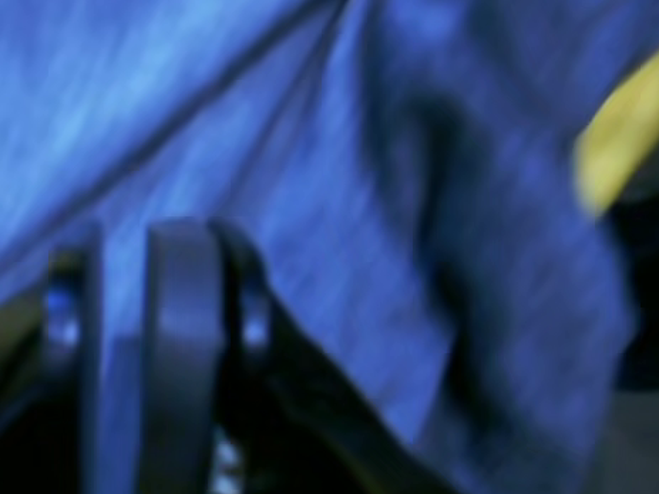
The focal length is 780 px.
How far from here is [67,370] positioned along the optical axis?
0.09 meters

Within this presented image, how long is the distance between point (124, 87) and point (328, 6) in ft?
0.18

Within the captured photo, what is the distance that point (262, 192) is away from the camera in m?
0.17

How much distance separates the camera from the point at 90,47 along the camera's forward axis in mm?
158

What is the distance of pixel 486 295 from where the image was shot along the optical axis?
0.639ft

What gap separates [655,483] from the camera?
129.2cm

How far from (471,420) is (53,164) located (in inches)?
4.61

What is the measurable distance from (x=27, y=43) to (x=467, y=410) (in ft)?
0.43

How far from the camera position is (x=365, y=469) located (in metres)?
0.07

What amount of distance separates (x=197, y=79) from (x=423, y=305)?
0.251 ft

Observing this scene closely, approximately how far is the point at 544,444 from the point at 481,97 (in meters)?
0.08

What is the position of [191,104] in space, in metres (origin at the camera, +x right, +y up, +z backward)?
(-0.029, 0.029, -0.162)

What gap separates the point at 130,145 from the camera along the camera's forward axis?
15.2 centimetres

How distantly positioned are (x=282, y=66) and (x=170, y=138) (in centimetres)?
3.3

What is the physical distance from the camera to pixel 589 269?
20.1cm

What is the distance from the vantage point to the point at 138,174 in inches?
6.18

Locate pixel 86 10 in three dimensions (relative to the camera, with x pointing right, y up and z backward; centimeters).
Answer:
(-5.1, 5.0, -16.1)

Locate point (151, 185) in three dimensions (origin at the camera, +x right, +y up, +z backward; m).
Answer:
(-0.037, 0.013, -0.158)
